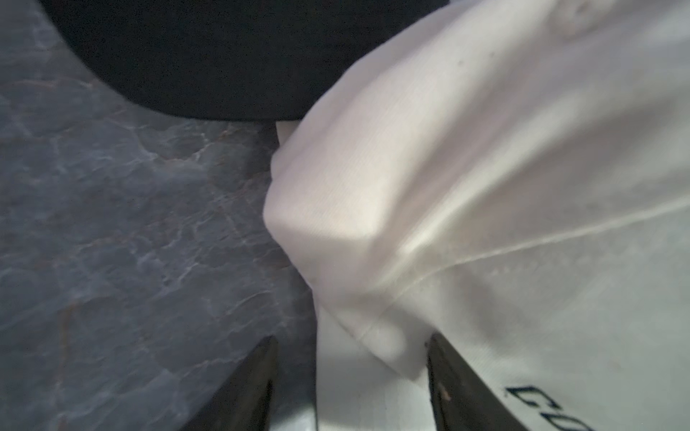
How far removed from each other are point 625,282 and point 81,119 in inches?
7.01

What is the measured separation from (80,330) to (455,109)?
0.14 metres

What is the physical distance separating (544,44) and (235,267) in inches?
4.82

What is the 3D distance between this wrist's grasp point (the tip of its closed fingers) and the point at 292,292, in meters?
0.03

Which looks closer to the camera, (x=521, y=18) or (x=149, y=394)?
(x=521, y=18)

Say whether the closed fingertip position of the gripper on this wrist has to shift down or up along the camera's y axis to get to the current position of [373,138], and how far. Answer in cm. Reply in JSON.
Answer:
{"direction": "up", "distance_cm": 7.1}

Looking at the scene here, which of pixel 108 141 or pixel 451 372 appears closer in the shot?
pixel 451 372

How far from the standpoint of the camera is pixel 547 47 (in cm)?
6.4

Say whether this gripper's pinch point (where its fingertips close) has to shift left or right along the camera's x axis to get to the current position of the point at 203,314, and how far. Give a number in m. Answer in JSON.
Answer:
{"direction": "left", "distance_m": 0.056}

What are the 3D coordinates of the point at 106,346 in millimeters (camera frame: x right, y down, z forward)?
(-84, 43, 84)

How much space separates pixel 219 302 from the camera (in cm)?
9.7

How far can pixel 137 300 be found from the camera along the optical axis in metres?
0.09

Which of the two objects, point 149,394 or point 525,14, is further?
point 149,394

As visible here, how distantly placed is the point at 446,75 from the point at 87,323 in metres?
0.14

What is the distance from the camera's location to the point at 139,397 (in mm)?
85

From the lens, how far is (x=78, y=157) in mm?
88

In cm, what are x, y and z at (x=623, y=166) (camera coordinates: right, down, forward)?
(5.9, -0.9, 5.2)

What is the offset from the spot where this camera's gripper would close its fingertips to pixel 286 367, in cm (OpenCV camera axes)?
(-2.6, 1.0, 0.6)

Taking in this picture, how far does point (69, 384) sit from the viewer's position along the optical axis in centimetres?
7.9

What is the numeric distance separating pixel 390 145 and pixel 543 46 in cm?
4.6

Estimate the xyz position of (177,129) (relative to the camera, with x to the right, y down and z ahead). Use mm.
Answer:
(-70, -32, 100)

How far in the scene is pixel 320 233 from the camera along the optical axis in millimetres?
88

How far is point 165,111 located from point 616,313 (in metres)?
0.16

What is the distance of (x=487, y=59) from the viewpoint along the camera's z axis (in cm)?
6.6

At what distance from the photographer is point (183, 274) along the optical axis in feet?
0.31
